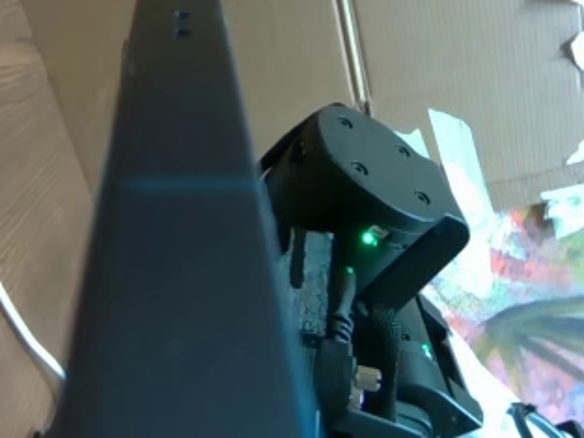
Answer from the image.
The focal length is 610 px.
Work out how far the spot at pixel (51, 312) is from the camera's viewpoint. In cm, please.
69.7 centimeters
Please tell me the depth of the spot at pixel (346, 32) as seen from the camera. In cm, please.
88.4 centimeters
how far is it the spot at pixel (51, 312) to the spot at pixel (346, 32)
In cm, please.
55.9 centimeters
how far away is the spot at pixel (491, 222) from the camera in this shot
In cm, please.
105.6 centimeters
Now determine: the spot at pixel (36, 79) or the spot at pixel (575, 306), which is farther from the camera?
the spot at pixel (575, 306)
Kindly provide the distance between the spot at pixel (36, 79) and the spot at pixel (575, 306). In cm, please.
96.0 centimeters
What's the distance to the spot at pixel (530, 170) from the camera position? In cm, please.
101.6 centimeters
